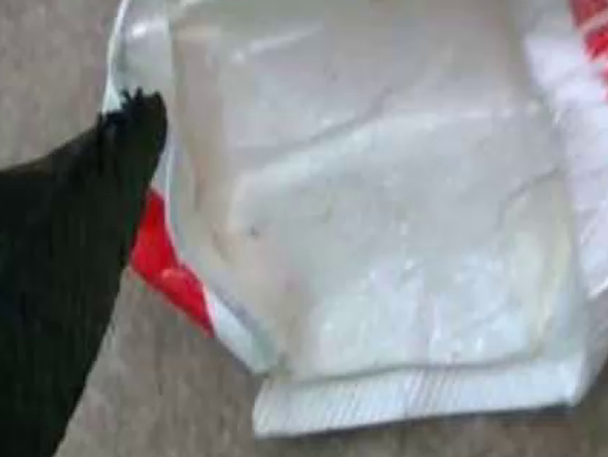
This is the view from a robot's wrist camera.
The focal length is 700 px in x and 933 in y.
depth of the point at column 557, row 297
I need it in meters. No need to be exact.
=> 0.13 meters
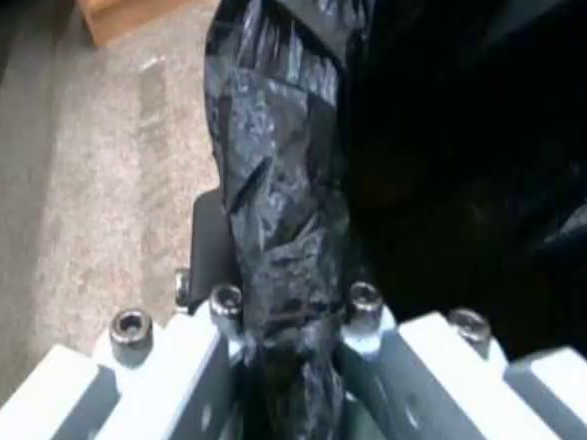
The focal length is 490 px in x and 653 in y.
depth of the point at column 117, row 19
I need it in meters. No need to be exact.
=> 0.93 meters
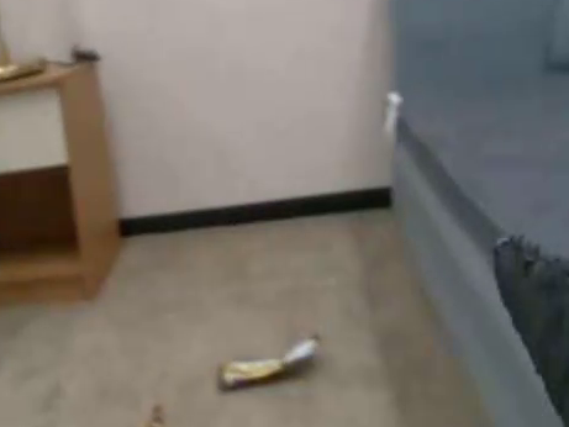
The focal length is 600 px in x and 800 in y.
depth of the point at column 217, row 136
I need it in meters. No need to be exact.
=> 1.84 meters
